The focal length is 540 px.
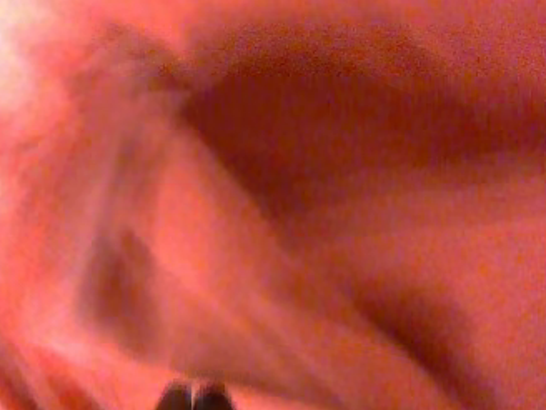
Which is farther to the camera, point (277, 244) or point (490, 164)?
point (277, 244)

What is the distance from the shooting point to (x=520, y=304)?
0.339ft

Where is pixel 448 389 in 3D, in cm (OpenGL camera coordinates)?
(3.4, -3.6, -11.2)

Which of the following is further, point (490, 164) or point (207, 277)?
point (207, 277)

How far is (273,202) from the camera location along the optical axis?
123 millimetres

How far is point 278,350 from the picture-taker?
124 mm

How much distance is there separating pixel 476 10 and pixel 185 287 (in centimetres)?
8.4

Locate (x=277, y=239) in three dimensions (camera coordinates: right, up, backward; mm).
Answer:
(0, -8, -123)

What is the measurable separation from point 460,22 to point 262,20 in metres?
0.04

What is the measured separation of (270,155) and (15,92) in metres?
0.08

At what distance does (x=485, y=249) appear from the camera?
0.344 feet

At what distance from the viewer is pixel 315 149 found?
0.12 m

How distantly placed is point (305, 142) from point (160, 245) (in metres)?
0.04

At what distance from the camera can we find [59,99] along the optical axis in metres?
0.14

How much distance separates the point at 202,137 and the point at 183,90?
0.01 meters

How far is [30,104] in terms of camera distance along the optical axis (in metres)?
0.15

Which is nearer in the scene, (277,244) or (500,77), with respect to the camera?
(500,77)

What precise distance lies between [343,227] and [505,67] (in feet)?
0.14

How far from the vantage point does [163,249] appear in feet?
0.43

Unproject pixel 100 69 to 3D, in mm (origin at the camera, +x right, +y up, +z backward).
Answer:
(-44, 35, -134)

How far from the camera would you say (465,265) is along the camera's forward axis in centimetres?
10.7
